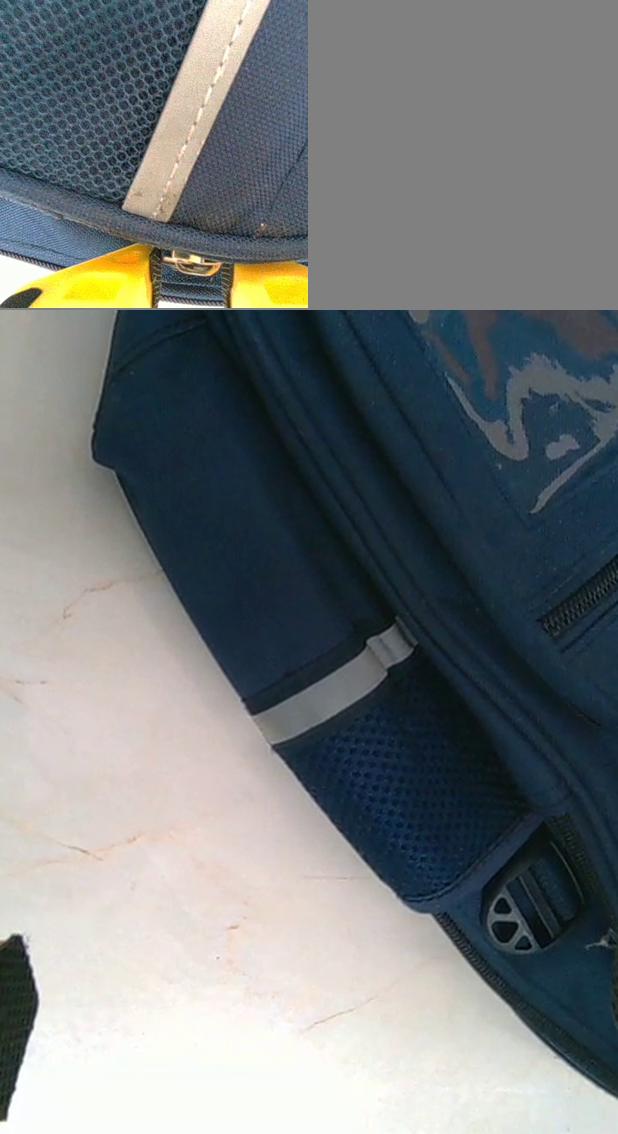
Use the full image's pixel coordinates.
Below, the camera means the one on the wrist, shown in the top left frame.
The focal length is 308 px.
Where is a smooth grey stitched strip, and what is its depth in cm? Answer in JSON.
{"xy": [205, 88], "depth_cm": 6.5}
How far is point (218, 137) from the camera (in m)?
0.069
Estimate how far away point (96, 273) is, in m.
0.072
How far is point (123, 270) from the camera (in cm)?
7.3
